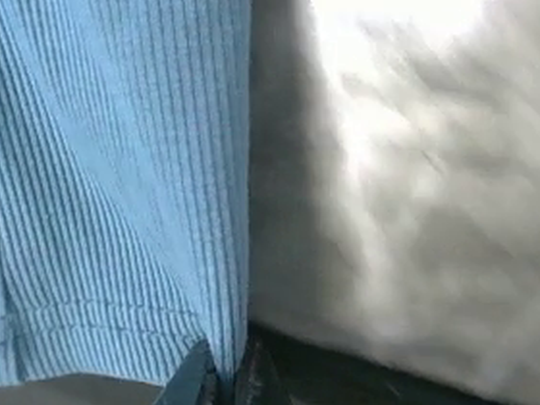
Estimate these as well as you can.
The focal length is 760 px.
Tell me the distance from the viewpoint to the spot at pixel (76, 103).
13.6 cm
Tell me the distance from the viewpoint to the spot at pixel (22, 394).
19.5 cm
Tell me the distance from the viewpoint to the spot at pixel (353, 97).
11.8 cm
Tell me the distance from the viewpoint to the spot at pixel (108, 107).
13.1 cm
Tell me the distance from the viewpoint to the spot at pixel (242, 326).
13.4 cm
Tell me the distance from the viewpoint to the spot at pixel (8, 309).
15.1 cm
